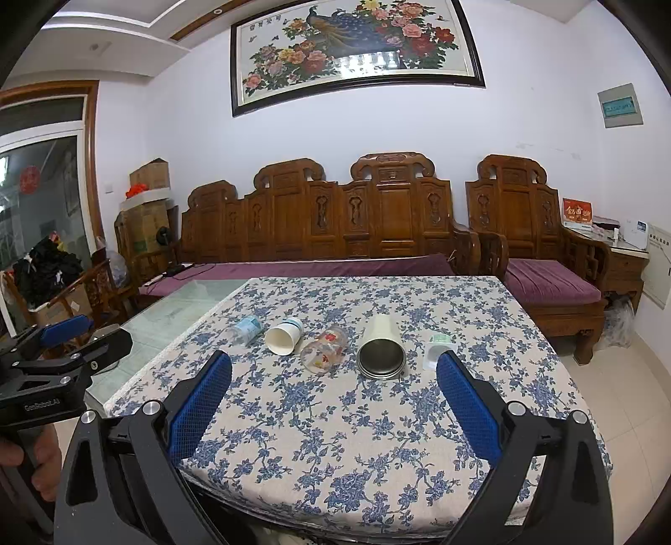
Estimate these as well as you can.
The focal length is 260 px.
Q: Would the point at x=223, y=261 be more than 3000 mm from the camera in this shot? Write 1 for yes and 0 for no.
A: 0
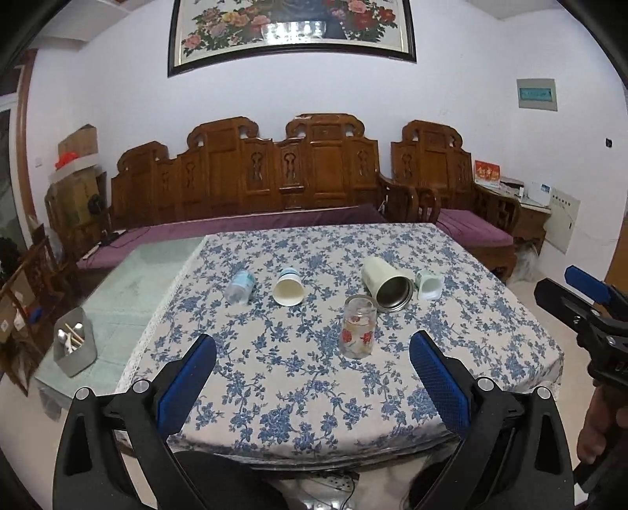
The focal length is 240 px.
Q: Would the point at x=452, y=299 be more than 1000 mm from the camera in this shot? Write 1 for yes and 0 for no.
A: 0
